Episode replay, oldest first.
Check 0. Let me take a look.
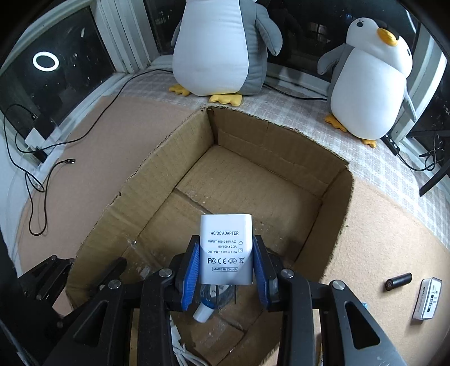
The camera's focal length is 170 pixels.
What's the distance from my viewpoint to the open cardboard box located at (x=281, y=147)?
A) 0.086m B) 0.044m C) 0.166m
C
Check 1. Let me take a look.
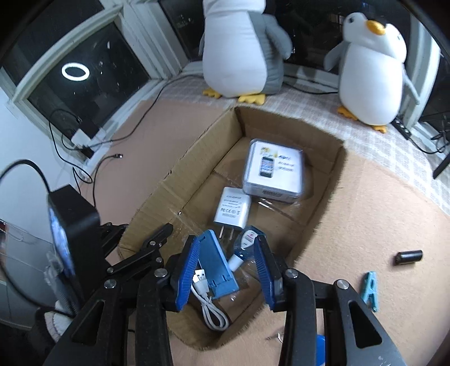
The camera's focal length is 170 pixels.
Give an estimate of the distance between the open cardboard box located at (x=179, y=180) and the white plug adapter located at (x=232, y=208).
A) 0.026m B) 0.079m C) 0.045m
B
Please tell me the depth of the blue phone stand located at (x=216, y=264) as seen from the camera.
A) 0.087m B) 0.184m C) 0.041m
B
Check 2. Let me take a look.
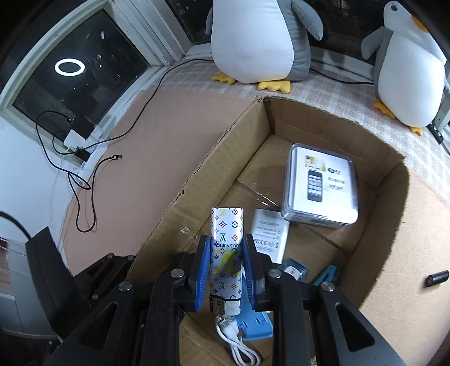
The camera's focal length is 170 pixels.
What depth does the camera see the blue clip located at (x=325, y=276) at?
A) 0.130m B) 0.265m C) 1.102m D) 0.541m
A
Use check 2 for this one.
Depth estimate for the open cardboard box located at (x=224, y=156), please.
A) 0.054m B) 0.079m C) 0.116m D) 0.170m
D
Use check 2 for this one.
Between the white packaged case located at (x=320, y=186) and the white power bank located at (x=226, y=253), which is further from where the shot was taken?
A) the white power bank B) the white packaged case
B
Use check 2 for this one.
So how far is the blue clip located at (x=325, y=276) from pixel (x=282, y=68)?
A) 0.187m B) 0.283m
B
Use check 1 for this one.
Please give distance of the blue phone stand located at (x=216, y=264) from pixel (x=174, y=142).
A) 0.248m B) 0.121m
A
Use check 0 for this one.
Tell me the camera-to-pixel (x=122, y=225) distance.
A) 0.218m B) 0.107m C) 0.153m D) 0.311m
C
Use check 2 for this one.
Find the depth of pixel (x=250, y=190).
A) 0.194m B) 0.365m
A
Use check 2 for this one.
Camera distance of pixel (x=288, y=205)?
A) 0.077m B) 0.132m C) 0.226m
B
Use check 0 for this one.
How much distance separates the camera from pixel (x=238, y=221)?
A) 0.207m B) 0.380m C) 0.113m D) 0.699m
C
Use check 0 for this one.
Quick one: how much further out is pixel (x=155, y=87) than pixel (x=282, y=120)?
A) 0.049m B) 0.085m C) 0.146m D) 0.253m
B
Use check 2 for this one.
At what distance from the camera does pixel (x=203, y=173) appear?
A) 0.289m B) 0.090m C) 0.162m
C
